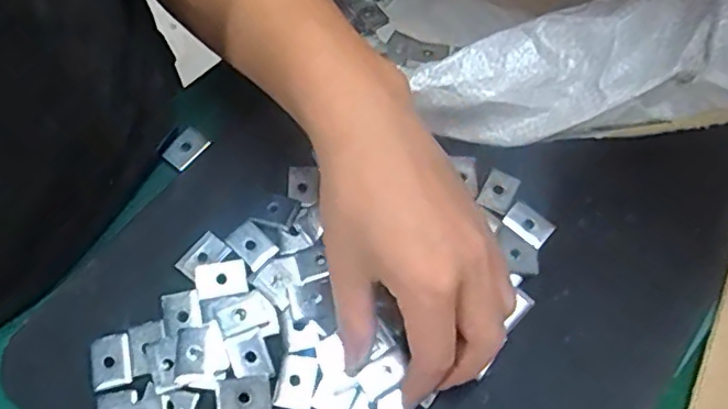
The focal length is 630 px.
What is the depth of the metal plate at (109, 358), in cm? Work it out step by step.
Edges: (111, 334), (111, 388)
Physical span ≈ 2.9 cm
Span in pixels = 388 − 334 = 54 px
Depth = focal length × physical span ÷ span in pixels = 630 × 2.9 ÷ 54 = 33.8 cm
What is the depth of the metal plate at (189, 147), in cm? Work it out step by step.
Edges: (201, 132), (169, 164)
Physical span ≈ 2.8 cm
Span in pixels = √((201 − 169)² + (164 − 132)²) = 45 px
Depth = focal length × physical span ÷ span in pixels = 630 × 2.8 ÷ 45 = 39.2 cm
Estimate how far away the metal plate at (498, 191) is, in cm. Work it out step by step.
Edges: (507, 173), (489, 209)
Physical span ≈ 2.5 cm
Span in pixels = √((507 − 489)² + (209 − 173)²) = 40 px
Depth = focal length × physical span ÷ span in pixels = 630 × 2.5 ÷ 40 = 39.4 cm
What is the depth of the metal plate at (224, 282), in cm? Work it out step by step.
Edges: (194, 283), (246, 274)
Physical span ≈ 3.0 cm
Span in pixels = √((246 − 194)² + (283 − 274)²) = 53 px
Depth = focal length × physical span ÷ span in pixels = 630 × 3.0 ÷ 53 = 35.7 cm
